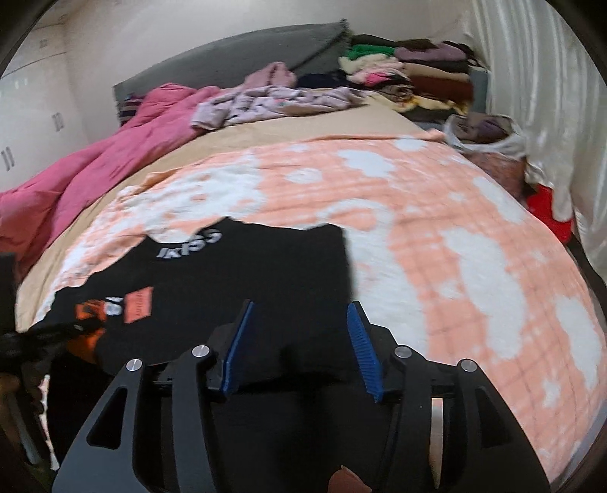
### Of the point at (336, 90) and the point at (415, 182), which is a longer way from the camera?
point at (336, 90)

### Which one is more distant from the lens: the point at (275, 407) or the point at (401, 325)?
point at (401, 325)

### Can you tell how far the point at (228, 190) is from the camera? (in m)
0.391

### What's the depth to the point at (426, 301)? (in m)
0.191

